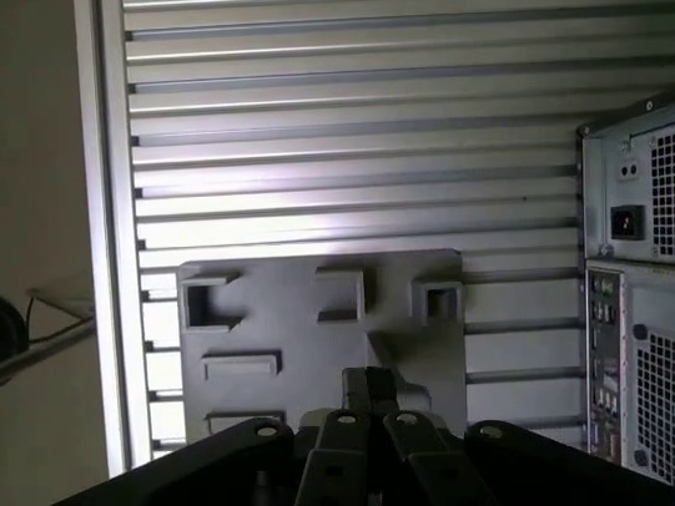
Query: Next: the point at x=194, y=465 or the point at x=469, y=125, which is closer to the camera?
Result: the point at x=194, y=465
Query: Identify the one closer to the camera: the point at x=303, y=458 or the point at x=607, y=440.
Result: the point at x=303, y=458
Query: Determine the distance from the point at x=242, y=8 to the point at x=469, y=125.
Result: approx. 7.6 in
Query: Please report the distance between the lens and the point at x=339, y=465.
Result: approx. 3.8 in
Query: Please tell me the depth of the point at x=242, y=8 as seen from the camera.
Result: approx. 14.5 in
Query: The point at x=51, y=449 — depth?
Result: approx. 46.5 in
